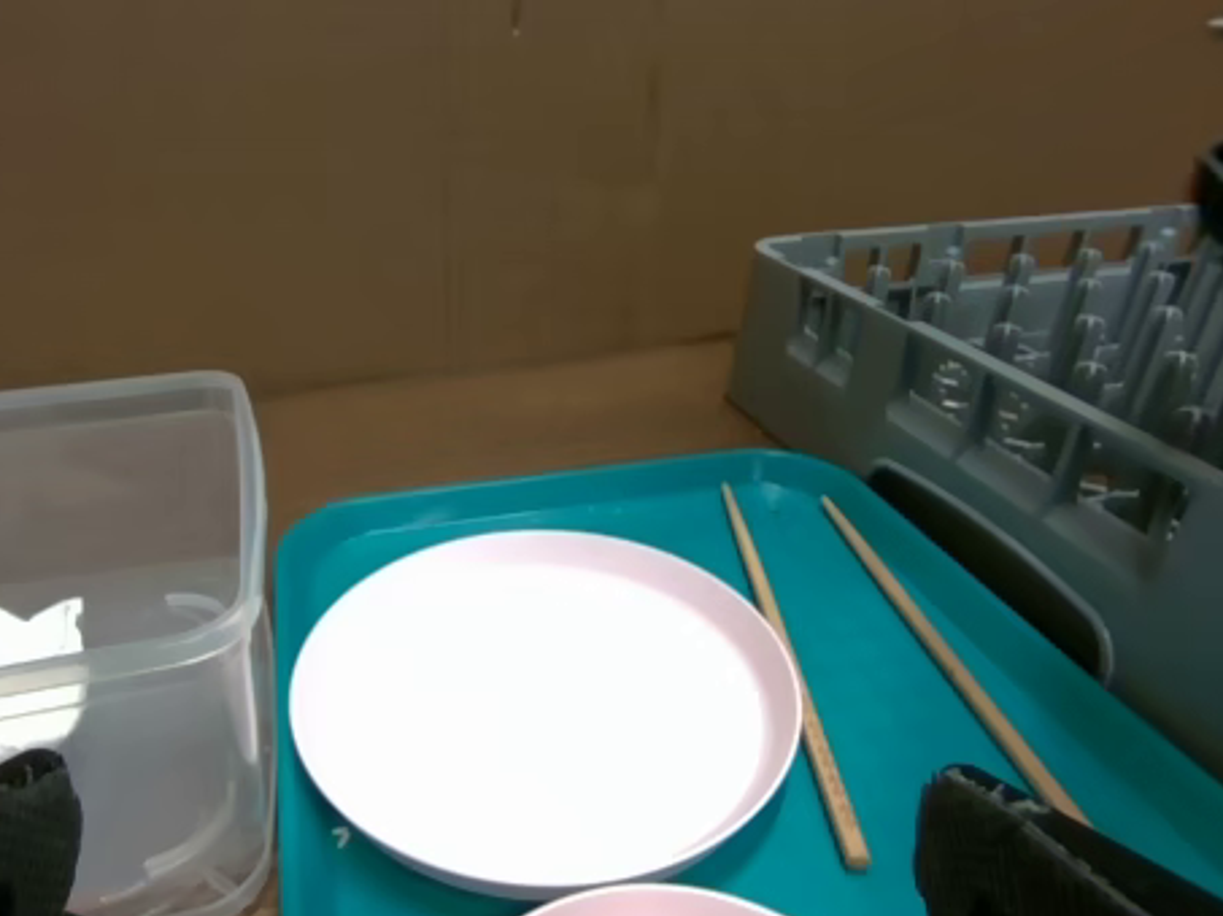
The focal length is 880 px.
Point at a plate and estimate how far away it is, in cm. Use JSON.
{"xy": [544, 687], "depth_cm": 34.4}
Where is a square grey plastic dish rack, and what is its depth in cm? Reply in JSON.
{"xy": [994, 366], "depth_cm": 38.0}
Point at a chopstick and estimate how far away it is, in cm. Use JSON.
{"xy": [857, 855], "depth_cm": 27.7}
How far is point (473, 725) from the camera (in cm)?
32.7
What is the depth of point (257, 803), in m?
0.27
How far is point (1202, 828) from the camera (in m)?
0.28
